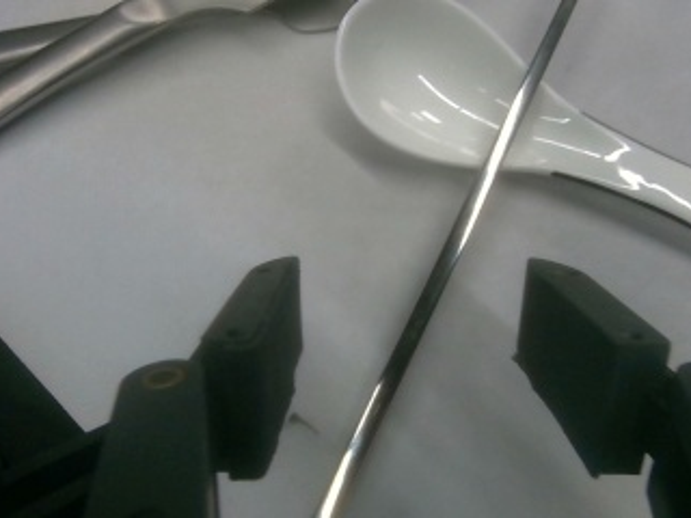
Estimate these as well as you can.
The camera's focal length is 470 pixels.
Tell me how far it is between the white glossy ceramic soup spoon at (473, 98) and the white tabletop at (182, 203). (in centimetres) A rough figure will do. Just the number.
9

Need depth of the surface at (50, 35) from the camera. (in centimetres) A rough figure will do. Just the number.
15

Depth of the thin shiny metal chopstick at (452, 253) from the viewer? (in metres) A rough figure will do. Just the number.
0.13

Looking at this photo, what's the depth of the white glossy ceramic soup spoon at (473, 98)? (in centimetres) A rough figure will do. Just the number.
13

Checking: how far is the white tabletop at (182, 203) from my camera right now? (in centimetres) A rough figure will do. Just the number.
14

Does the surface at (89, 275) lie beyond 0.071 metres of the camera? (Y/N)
Y

